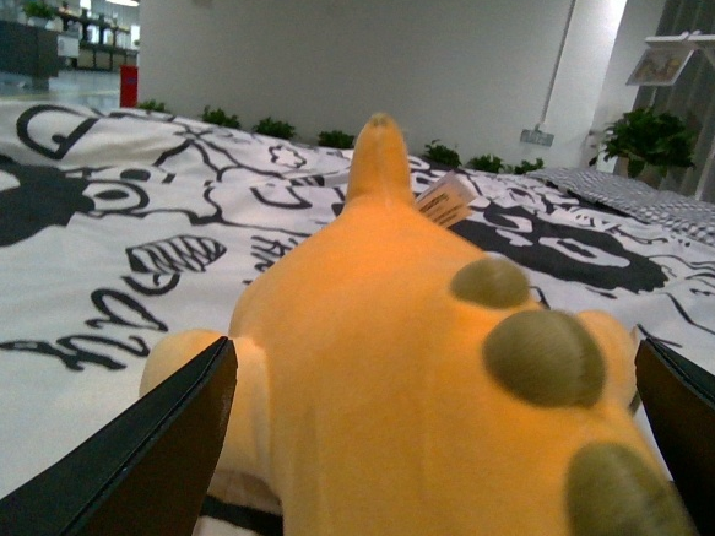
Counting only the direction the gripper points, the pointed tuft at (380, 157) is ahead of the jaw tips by 0.152 m.
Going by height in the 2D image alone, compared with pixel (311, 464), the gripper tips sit higher.
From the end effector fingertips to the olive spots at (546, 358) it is 0.025 m.
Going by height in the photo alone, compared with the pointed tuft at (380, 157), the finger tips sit lower.
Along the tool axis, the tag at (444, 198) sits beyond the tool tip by 0.161 m.
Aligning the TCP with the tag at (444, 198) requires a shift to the right.
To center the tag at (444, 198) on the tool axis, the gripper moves 0.019 m right and 0.038 m down.
